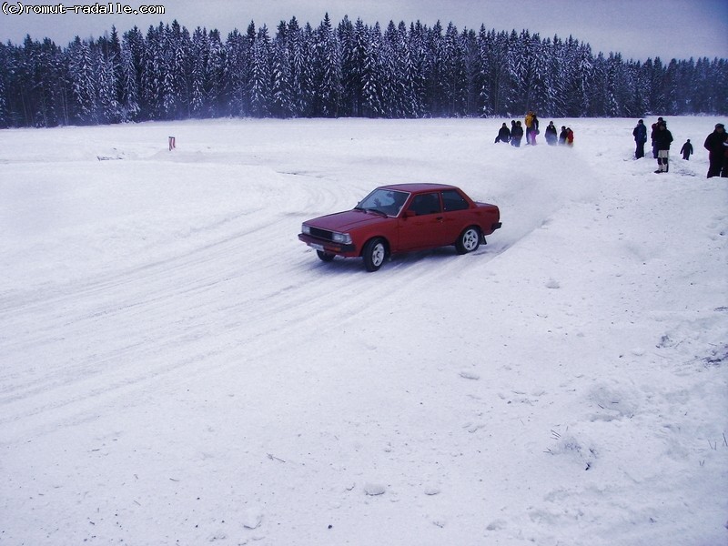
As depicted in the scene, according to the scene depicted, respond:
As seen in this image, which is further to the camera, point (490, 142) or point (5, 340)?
point (490, 142)

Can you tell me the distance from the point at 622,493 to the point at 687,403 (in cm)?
141

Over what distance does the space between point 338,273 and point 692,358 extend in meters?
6.38

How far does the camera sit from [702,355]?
19.0 feet

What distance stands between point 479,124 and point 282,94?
31.2 m

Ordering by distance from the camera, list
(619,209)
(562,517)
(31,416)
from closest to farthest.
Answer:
(562,517) → (31,416) → (619,209)

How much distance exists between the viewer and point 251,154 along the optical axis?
3794 cm

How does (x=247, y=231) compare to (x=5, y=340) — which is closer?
(x=5, y=340)

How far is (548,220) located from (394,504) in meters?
11.0

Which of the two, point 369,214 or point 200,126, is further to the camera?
point 200,126

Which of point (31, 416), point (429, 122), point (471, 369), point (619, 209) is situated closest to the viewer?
point (31, 416)

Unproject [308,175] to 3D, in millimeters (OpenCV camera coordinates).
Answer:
(-2795, -4966, 27422)

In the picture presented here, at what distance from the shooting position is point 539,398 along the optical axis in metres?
5.77

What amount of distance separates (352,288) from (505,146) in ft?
80.6

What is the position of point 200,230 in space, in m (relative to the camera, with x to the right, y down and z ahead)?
(-4.33, -1.12, 14.30)

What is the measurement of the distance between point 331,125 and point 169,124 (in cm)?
2821

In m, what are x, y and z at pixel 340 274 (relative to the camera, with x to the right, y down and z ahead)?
(-0.46, 0.03, 10.61)

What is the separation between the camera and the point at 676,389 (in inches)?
204

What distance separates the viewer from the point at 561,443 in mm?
4684

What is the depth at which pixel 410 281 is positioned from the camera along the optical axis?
10.0 m

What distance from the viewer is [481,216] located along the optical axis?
12.3 m

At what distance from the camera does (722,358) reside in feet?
18.0

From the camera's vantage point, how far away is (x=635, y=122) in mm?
59125
